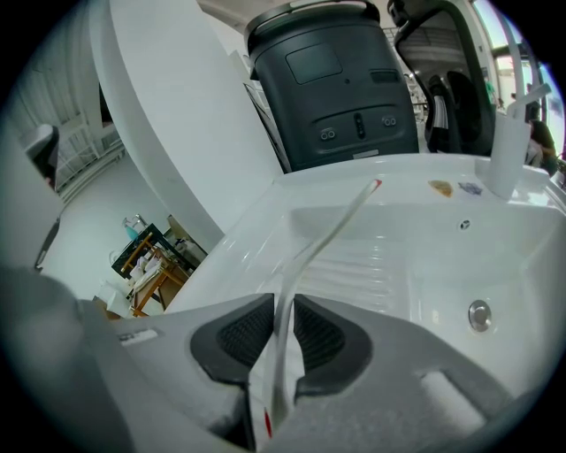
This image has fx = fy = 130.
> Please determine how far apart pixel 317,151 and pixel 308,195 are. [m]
Around 0.316 meters.
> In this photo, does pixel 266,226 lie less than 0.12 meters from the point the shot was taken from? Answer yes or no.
No.
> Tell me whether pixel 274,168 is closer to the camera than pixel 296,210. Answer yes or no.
No.
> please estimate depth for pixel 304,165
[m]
Around 0.496 meters.
